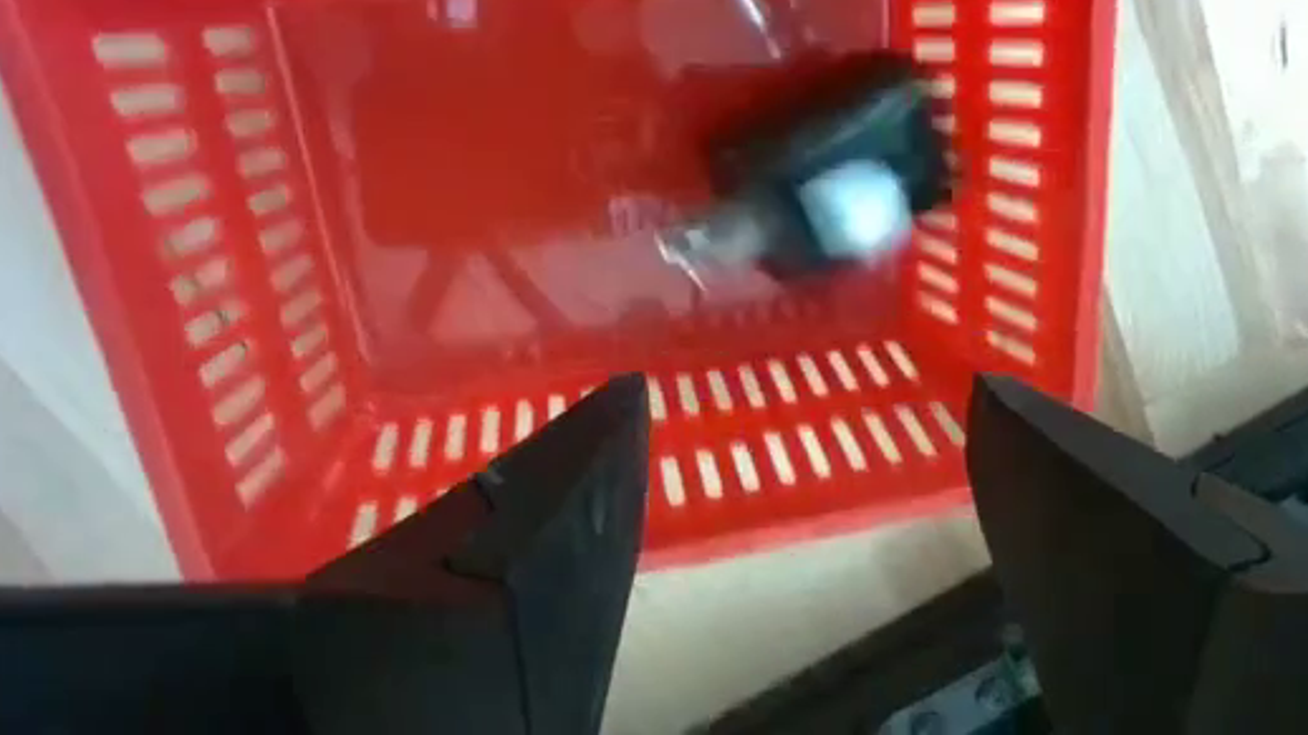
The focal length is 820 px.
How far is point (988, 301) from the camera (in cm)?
19.3
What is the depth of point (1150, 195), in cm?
25.1
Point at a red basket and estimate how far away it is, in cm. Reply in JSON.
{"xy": [377, 64], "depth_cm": 18.7}
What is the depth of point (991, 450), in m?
0.099
